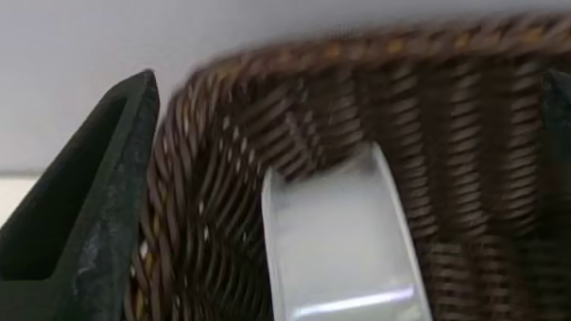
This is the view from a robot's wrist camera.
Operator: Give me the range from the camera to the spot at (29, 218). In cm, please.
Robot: 8.4 centimetres
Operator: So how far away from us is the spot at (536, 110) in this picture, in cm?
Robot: 19.9 centimetres
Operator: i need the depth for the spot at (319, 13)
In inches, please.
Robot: 7.9 inches
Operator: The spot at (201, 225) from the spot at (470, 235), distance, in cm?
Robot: 12.2 centimetres
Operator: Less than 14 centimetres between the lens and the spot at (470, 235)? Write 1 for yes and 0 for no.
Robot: 0
